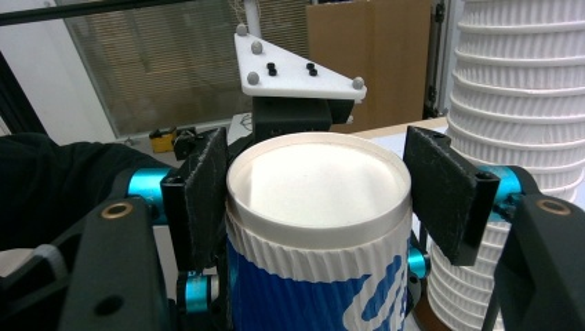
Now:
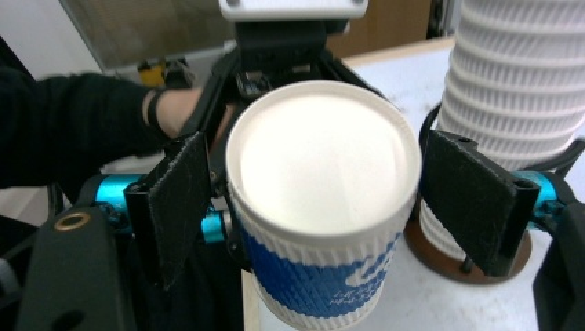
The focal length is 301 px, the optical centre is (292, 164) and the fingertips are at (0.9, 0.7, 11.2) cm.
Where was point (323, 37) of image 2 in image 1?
[329, 118]
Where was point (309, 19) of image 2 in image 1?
[317, 98]
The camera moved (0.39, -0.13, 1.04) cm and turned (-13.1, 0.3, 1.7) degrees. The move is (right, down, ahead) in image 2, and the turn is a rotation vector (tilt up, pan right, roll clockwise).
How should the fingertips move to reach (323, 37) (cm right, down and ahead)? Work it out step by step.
Match in image 1: (329, 118)
Lens distortion: small
Corrected for the turn = (329, 118) rotated by (13.1, -0.3, -1.7) degrees = (327, 43)
Shift in y = 43 − 37 = 6 px, too small to triangulate
Depth ≈ 13.8 cm
Right of the camera = (x − centre x) × depth / focal length = (323 − 292) × 13.8 / 301 = 1.4 cm
Down from the camera = (y − centre y) × depth / focal length = (37 − 164) × 13.8 / 301 = -5.8 cm
Offset = (right, down, depth) − fingertips = (1.4, -5.8, 13.8) − (0.9, 0.7, 11.2) = (0.5, -6.5, 2.6) cm
Is that point where the fingertips would close? no
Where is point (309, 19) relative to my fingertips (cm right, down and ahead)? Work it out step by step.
Match in image 1: (317, 98)
Lens distortion: small
Corrected for the turn = (317, 98) rotated by (13.1, -0.3, -1.7) degrees = (314, 20)
Shift in x = 314 − 309 = 5 px, too small to triangulate
Depth ≈ 13.5 cm
Right of the camera = (x − centre x) × depth / focal length = (309 − 292) × 13.5 / 301 = 0.8 cm
Down from the camera = (y − centre y) × depth / focal length = (19 − 164) × 13.5 / 301 = -6.5 cm
Offset = (right, down, depth) − fingertips = (0.8, -6.5, 13.5) − (0.9, 0.7, 11.2) = (-0.1, -7.2, 2.3) cm
Is that point where the fingertips would close? no
